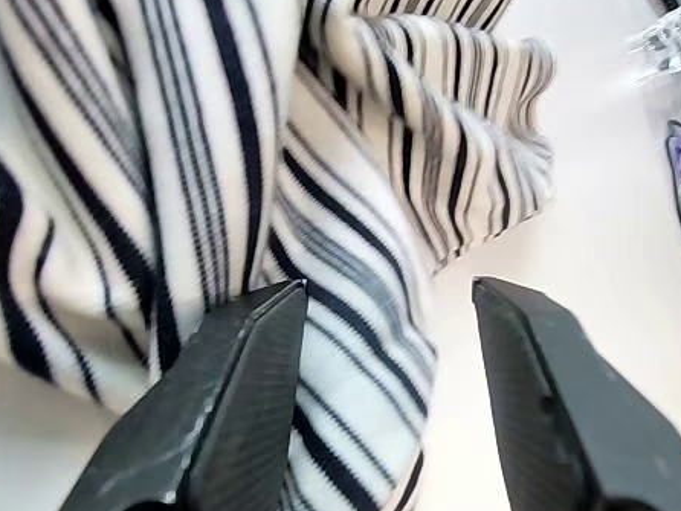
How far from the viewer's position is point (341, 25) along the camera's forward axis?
10.2 centimetres

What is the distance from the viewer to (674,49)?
0.54m

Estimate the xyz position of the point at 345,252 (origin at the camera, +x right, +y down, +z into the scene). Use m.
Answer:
(0.001, -0.001, 0.104)

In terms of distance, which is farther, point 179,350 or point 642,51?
point 642,51

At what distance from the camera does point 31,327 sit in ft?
0.25

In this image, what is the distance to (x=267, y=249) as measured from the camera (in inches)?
3.99

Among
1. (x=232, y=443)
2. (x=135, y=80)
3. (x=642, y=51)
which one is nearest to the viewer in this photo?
(x=232, y=443)

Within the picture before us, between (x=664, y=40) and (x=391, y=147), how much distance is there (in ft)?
2.05

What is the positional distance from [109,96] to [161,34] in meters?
0.01

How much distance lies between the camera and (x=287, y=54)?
0.09 m

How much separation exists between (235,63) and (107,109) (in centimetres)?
2.3

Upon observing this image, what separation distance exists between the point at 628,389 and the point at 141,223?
0.255 feet

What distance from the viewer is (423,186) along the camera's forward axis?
130mm

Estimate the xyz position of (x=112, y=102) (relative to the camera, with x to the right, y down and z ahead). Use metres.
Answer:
(-0.037, -0.025, 0.082)

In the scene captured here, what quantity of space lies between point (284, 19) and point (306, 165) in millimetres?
29

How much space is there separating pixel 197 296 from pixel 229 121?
0.03 metres

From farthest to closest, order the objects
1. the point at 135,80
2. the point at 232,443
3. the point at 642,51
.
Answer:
the point at 642,51 → the point at 135,80 → the point at 232,443

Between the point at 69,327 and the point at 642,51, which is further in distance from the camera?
the point at 642,51

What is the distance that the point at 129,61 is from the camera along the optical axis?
8.5 cm

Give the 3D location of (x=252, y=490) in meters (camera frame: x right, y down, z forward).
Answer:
(-0.013, 0.034, 0.069)

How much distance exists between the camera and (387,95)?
0.11 metres

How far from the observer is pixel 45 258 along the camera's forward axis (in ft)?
0.25

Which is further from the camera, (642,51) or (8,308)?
(642,51)
